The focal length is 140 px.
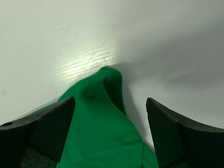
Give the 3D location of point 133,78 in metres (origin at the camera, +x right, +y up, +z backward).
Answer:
(0.023, 0.006, -0.176)

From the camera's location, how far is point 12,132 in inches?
2.38

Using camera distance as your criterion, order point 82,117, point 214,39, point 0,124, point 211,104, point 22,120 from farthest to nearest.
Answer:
1. point 0,124
2. point 82,117
3. point 211,104
4. point 214,39
5. point 22,120

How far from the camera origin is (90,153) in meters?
0.221

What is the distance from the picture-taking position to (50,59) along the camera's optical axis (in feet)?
0.642

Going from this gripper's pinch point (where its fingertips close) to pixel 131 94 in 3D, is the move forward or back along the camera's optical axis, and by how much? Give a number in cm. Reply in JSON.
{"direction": "forward", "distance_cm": 3.4}

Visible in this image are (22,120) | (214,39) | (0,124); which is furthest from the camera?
(0,124)

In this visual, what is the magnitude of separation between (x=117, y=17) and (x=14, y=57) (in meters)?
0.170

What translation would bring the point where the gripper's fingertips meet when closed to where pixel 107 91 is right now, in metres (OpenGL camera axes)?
(-0.004, 0.007, -0.031)

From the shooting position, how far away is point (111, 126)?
0.195m

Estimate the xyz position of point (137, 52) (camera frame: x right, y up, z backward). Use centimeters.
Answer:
(2.7, 3.7, -16.6)

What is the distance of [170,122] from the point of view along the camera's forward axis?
0.083 metres

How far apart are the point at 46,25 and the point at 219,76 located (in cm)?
22.2

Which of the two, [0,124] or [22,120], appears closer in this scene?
[22,120]

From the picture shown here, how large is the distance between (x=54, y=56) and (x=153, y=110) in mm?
153

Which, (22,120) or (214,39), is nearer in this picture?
(22,120)

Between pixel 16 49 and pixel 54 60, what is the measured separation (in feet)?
0.213

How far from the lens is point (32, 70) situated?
208 mm

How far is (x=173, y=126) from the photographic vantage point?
0.257ft

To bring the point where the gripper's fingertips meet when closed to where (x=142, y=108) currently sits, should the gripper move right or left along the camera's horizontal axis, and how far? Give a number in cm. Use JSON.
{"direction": "right", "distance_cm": 4.3}

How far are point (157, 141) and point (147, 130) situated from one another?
8.9 centimetres

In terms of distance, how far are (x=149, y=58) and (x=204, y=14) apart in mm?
70

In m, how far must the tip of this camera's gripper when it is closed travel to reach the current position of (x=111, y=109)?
0.042

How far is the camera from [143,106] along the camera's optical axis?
0.606ft

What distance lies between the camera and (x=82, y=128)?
0.671 ft

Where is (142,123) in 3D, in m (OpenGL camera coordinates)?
(0.039, -0.056, -0.193)

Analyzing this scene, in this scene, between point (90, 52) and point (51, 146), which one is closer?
point (51, 146)
